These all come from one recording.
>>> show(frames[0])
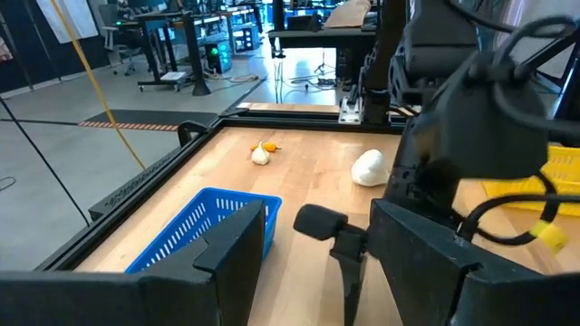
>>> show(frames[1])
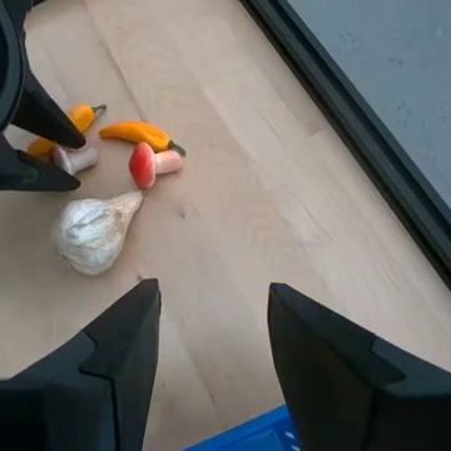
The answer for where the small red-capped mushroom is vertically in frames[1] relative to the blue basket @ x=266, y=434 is up.
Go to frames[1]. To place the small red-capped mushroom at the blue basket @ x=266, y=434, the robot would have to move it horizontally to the right in the image.
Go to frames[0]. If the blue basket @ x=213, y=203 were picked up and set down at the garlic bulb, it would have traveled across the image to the right.
